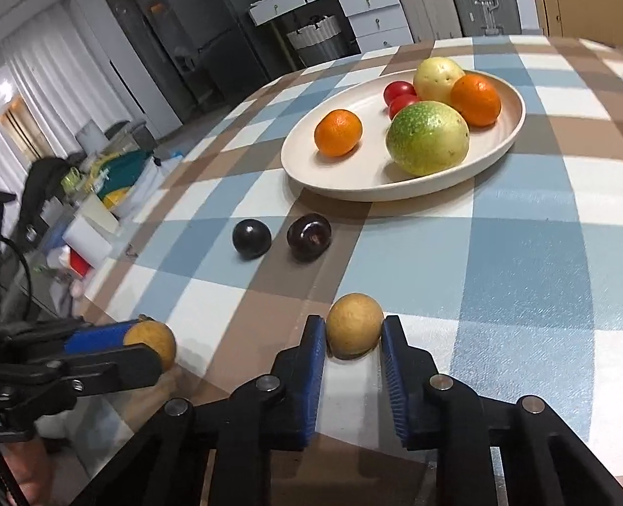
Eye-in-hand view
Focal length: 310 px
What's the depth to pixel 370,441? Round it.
~11 centimetres.
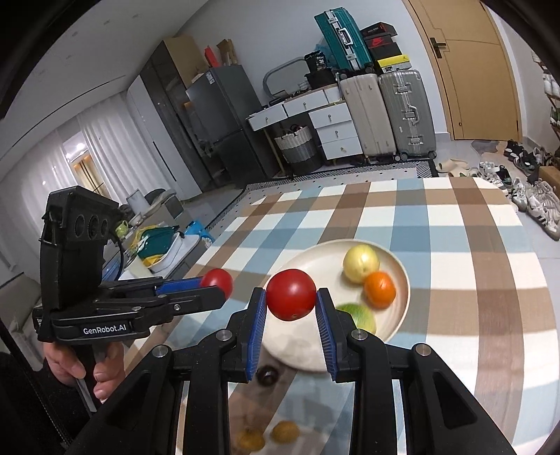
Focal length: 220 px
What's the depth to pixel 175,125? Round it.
~229 centimetres.
